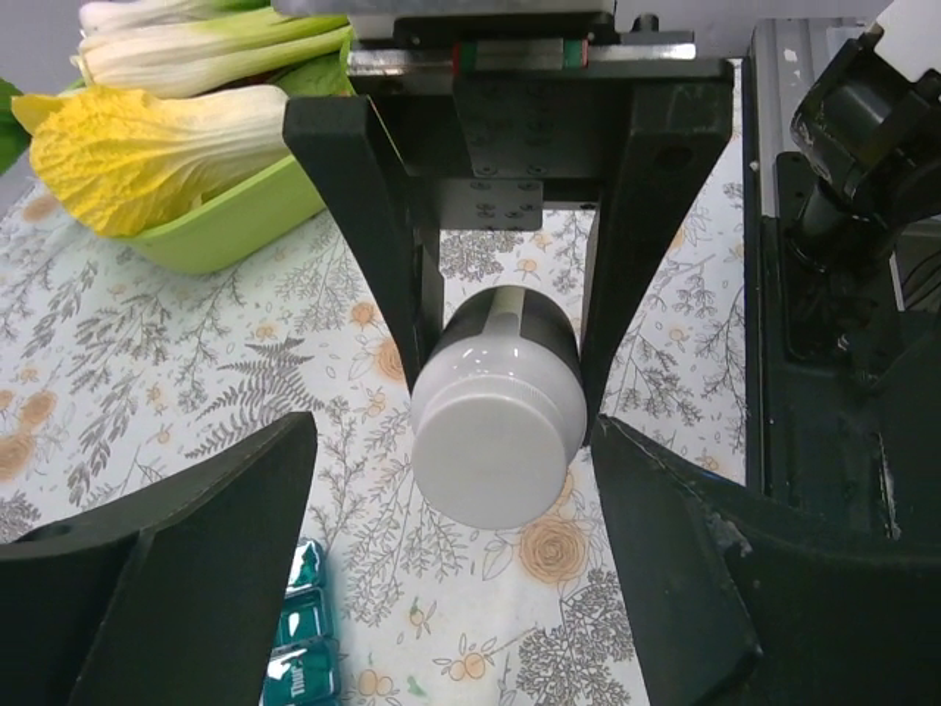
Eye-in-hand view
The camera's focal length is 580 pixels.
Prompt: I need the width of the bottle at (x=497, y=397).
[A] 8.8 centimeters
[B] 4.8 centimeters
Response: B

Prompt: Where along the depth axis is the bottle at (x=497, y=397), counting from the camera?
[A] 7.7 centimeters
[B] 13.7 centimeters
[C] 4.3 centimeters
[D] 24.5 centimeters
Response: B

